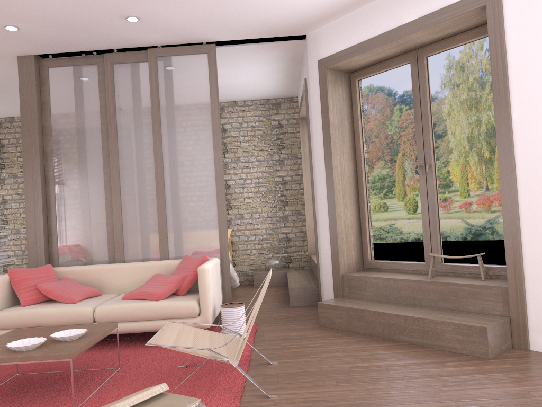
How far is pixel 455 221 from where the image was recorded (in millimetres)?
4489

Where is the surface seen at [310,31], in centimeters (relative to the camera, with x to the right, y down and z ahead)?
(45, -196, 535)

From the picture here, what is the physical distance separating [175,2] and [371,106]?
231 centimetres

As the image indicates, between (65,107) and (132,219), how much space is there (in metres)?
1.56

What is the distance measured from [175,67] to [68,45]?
121cm

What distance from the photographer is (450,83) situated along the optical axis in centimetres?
448

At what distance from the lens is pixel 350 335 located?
14.5ft

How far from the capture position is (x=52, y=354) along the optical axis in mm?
2989

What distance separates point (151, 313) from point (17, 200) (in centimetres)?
537

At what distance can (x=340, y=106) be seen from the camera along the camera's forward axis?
531cm

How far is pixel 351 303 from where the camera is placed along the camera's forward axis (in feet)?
15.4

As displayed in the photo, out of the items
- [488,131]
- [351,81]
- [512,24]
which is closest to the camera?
[512,24]

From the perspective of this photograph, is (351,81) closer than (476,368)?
No

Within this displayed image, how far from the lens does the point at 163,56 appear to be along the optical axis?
5505 mm

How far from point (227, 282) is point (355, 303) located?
5.04 ft

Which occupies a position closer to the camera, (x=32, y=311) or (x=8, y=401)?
(x=8, y=401)

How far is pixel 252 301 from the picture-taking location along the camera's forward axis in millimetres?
6510

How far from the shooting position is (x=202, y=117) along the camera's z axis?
548cm

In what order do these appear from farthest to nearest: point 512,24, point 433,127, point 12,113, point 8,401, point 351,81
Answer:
1. point 12,113
2. point 351,81
3. point 433,127
4. point 512,24
5. point 8,401

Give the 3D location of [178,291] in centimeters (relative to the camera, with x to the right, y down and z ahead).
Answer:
(-93, 88, 468)

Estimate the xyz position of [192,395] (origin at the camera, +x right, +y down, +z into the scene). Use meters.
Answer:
(-0.52, 1.28, 3.12)

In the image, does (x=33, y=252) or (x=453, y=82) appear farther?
(x=33, y=252)

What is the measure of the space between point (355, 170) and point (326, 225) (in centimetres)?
72
